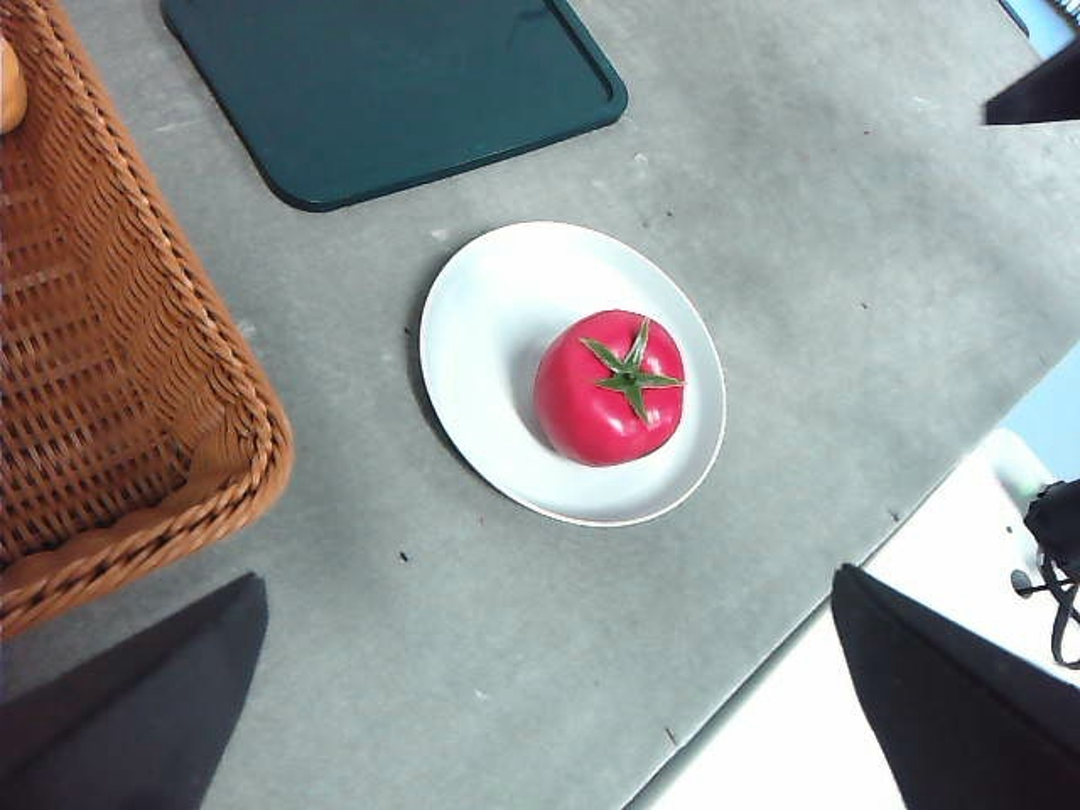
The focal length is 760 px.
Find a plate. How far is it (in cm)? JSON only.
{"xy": [481, 338], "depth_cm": 43.0}
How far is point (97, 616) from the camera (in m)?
0.311
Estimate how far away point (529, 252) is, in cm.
46.0
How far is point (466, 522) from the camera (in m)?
0.388
